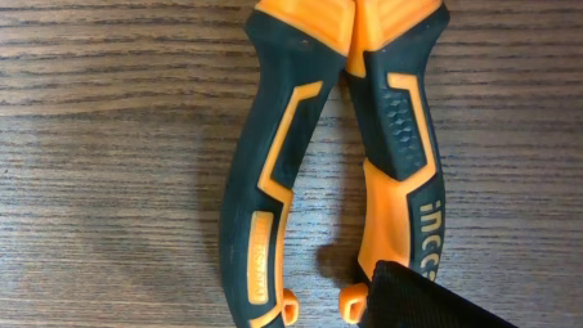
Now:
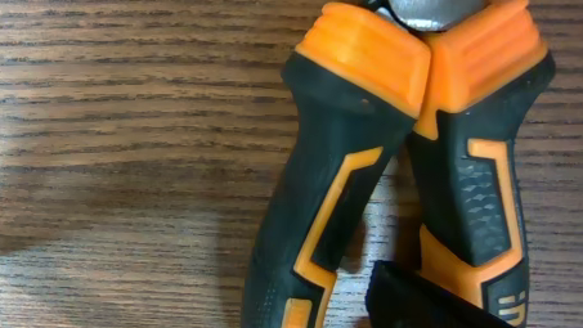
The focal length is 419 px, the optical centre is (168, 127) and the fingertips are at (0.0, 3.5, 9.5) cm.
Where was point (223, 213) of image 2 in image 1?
[202, 153]
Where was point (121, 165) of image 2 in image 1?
[116, 112]
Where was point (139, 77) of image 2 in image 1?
[130, 36]
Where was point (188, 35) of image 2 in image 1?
[170, 0]
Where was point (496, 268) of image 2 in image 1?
[416, 181]
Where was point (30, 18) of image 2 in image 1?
out of view
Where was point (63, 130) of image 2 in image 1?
[67, 82]
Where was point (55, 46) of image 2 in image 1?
[61, 11]
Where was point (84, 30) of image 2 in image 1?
out of view
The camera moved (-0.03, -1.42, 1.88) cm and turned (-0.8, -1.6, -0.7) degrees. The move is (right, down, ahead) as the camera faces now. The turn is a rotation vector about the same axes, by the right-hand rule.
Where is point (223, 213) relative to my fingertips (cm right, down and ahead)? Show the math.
Match in image 1: (202, 153)
Lens distortion: small
Without the rotation = (202, 153) rotated by (0.8, 1.6, 0.7) degrees = (213, 148)
Parallax in y = 148 − 213 = -65 px
Pixels from centre = 148 − 127 = 21 px
Depth = (focal length × move down − pixels from centre × move ahead) ÷ parallax = (419 × (-1.42) − 21 × 1.88) ÷ (-65) = (-594.98 − 39.48) ÷ (-65) = -634.46 ÷ (-65) = 9.8 cm
Right of the camera = (x − centre x) × depth ÷ focal length = (223 − 168) × 9.8 ÷ 419 = 1.3 cm
Down from the camera = (y − centre y) × depth ÷ focal length = (213 − 127) × 9.8 ÷ 419 = 2.0 cm
From the fingertips = (right, down, depth) − fingertips = (1.3, 2.0, 9.8) − (0.0, 3.5, 9.5) = (1.3, -1.5, 0.3) cm
Is that point where the fingertips would close? maybe
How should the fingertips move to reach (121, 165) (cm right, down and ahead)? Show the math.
Match in image 1: (116, 112)
Lens distortion: small
Without the rotation = (116, 112) rotated by (0.8, 1.6, 0.7) degrees = (128, 106)
Parallax in y = 106 − 165 = -59 px
Pixels from centre = 106 − 127 = -21 px
Depth = (focal length × move down − pixels from centre × move ahead) ÷ parallax = (419 × (-1.42) − (-21) × 1.88) ÷ (-59) = (-594.98 − (-39.48)) ÷ (-59) = -555.5 ÷ (-59) = 9.4 cm
Right of the camera = (x − centre x) × depth ÷ focal length = (121 − 168) × 9.4 ÷ 419 = -1.1 cm
Down from the camera = (y − centre y) × depth ÷ focal length = (165 − 127) × 9.4 ÷ 419 = 0.9 cm
From the fingertips = (right, down, depth) − fingertips = (-1.1, 0.9, 9.4) − (0.0, 3.5, 9.5) = (-1.1, -2.6, -0.1) cm
Is that point where the fingertips would close? no
